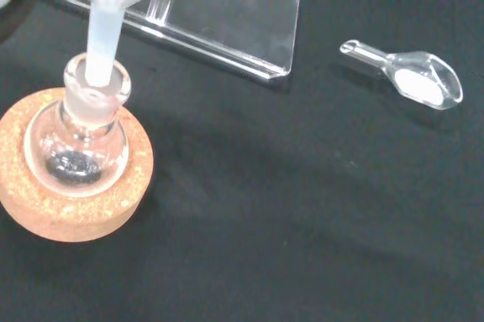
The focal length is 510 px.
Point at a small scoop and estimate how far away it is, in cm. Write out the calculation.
Position in the image: (407, 71)
Edge pixels: (343, 43), (462, 94)
Apparent size = sqrt((462 - 343)**2 + (94 - 43)**2) = 129 px
Physical size ~ 10.6 cm
Distance = focal length * physical size / apparent size = 510 * 10.6 / 129 = 41.9 cm
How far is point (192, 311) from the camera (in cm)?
27.7
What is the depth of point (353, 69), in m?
0.400
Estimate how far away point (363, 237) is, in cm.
33.7
